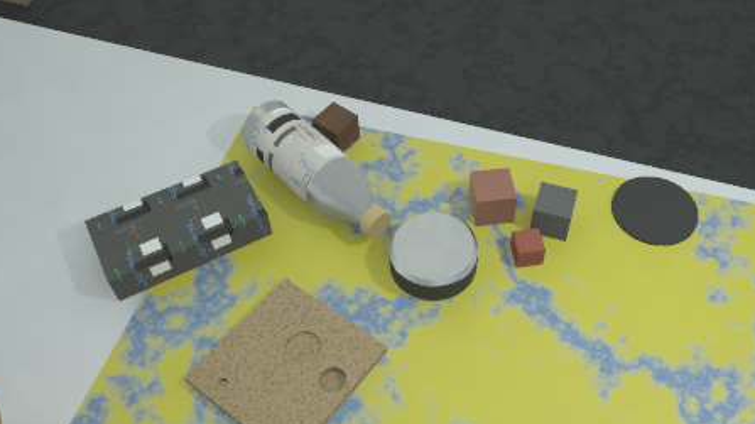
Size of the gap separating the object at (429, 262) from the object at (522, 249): 0.036 meters
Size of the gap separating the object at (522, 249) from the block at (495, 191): 0.028 meters
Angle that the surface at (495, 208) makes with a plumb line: 2 degrees
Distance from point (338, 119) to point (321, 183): 0.109 meters
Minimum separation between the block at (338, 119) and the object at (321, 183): 0.007 meters
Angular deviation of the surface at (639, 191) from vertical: 90 degrees
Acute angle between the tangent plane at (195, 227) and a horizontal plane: 0 degrees
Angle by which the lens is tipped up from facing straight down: 38 degrees
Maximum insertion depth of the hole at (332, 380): 0.008 meters
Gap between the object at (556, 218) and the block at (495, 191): 0.018 meters
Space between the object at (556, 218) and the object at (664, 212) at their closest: 0.041 meters
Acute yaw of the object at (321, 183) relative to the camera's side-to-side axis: 49 degrees
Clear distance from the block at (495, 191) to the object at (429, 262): 0.021 meters
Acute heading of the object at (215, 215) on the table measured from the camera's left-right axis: 28 degrees
